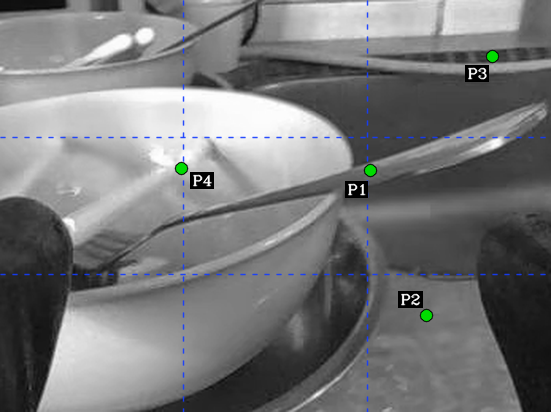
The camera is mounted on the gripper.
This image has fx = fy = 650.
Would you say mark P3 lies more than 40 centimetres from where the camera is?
Yep
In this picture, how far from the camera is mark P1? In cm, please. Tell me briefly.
The distance from the camera to mark P1 is 16.4 centimetres.
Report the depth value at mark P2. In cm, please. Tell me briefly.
The range from the camera to mark P2 is 22.7 centimetres.
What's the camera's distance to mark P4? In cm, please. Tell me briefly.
From where the picture was taken, mark P4 is about 23.1 centimetres away.
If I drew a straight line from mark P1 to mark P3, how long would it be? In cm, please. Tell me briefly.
A string stretched from mark P1 to mark P3 would measure 47.0 centimetres.
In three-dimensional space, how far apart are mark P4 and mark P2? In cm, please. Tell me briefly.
The distance from mark P4 to mark P2 is 10.1 centimetres.
